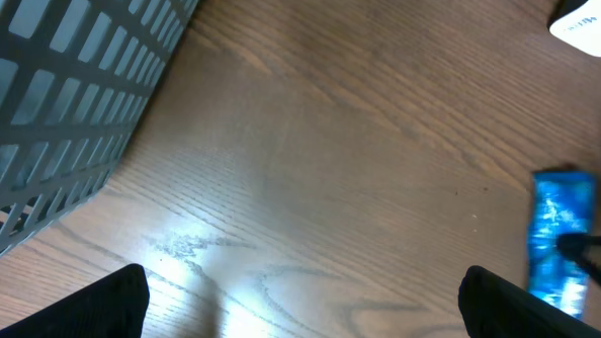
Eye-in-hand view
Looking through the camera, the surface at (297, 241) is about 38.1 cm away.
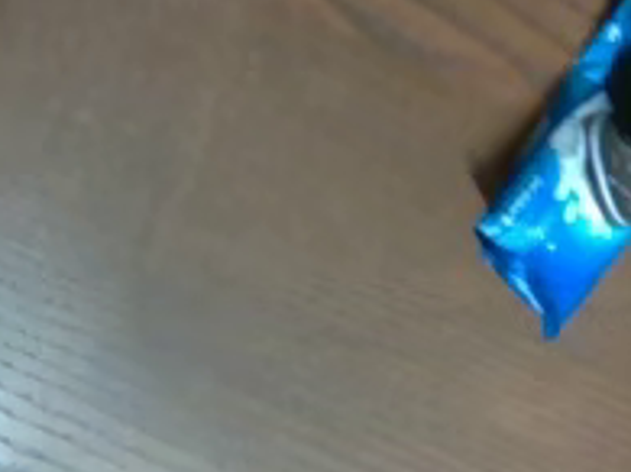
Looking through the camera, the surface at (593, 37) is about 38.6 cm away.
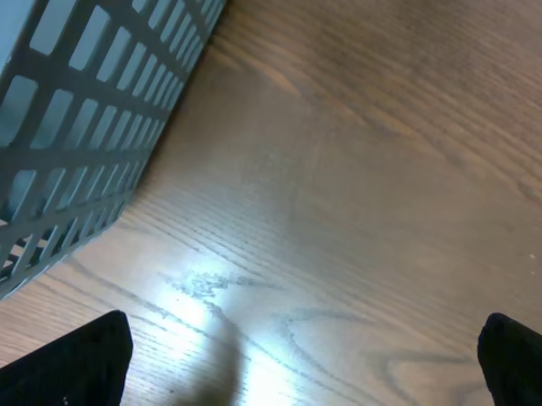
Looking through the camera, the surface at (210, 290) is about 38.0 cm away.
